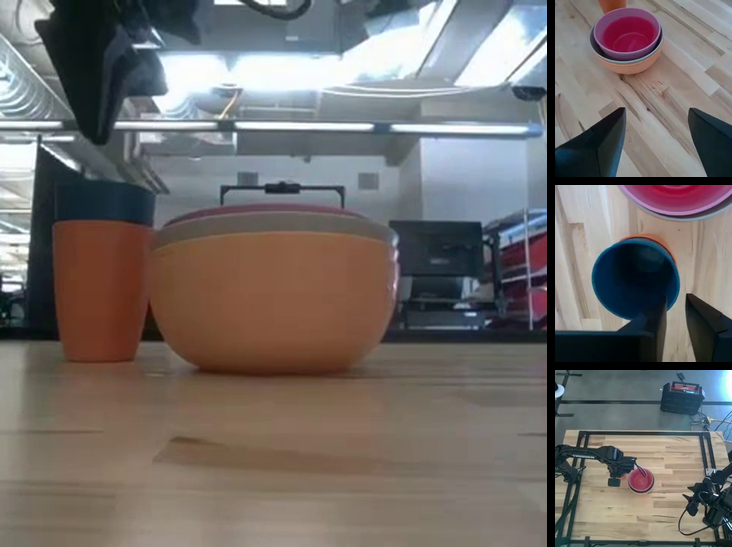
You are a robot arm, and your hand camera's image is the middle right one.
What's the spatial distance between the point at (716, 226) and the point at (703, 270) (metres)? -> 0.073 m
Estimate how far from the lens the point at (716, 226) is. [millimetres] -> 238 mm
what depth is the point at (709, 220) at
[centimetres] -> 23.6 cm
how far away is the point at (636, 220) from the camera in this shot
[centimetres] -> 25.3 cm
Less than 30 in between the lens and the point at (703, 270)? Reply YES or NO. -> YES
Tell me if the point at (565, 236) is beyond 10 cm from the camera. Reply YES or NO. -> YES
